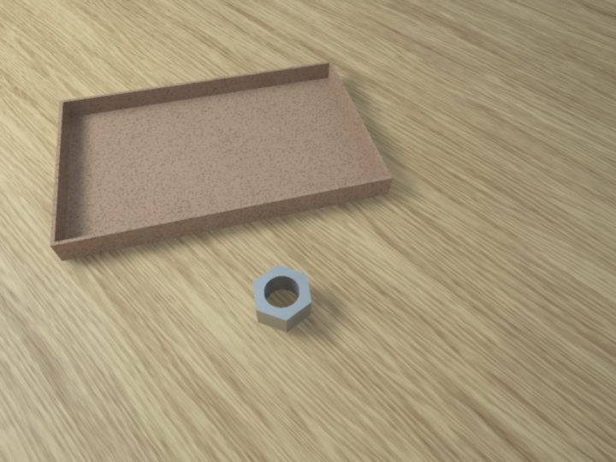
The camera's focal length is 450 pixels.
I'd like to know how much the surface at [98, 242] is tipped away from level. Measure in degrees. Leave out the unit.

90

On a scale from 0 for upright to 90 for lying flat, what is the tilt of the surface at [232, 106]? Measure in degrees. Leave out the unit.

90

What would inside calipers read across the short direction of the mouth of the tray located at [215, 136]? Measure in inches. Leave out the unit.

5.5

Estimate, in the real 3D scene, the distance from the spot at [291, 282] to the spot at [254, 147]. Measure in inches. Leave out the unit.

5.1

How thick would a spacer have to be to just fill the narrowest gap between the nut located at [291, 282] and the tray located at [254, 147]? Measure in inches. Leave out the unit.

1.9

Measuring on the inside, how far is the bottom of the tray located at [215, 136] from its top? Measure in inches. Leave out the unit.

0.6

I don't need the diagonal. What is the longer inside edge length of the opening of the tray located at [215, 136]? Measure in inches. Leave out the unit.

8.7

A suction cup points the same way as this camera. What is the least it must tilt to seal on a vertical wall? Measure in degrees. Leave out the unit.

54

